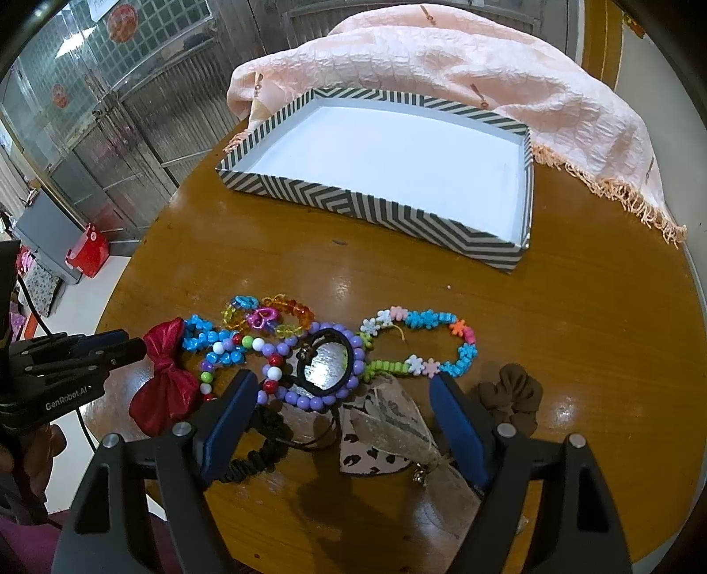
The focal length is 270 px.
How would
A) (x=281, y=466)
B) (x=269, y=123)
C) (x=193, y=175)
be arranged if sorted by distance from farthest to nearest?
1. (x=193, y=175)
2. (x=269, y=123)
3. (x=281, y=466)

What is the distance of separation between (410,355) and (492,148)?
27.7 cm

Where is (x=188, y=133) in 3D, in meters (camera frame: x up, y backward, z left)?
(0.664, -0.788, 0.604)

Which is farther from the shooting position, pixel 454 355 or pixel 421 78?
pixel 421 78

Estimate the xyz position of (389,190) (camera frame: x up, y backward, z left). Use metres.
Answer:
(0.108, -0.246, -0.046)

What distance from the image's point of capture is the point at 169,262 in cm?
26.6

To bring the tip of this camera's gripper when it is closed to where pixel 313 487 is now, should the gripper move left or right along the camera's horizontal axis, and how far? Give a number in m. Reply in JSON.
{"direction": "left", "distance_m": 0.019}

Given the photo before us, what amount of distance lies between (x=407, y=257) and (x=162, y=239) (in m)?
0.300

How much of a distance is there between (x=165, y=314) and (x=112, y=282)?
6.924ft

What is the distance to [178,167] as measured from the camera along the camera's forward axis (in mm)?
966

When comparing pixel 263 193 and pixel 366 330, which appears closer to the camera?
pixel 366 330

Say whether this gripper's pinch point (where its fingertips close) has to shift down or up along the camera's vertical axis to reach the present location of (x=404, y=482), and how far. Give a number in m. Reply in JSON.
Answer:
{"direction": "down", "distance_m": 0.076}

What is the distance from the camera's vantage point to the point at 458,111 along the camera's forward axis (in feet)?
0.880

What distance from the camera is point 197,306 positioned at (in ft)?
0.749

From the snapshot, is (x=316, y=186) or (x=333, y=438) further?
(x=316, y=186)

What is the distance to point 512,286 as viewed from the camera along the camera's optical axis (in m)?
0.185

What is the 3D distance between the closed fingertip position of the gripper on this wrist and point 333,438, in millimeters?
61

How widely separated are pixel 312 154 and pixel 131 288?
28.3 cm

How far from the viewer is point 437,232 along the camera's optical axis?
0.645ft

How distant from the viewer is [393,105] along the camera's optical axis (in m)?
0.307

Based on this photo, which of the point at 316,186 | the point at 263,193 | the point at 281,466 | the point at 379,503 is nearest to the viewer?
the point at 379,503

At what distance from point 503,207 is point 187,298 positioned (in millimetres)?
320

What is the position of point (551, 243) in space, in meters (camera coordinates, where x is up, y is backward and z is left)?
(0.055, -0.196, -0.198)

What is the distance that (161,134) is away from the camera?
0.791m

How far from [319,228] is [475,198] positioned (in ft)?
0.507

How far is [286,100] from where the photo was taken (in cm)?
34.0

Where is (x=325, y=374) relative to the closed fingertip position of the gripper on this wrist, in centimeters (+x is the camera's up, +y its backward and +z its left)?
(-1.3, -5.1, 1.2)
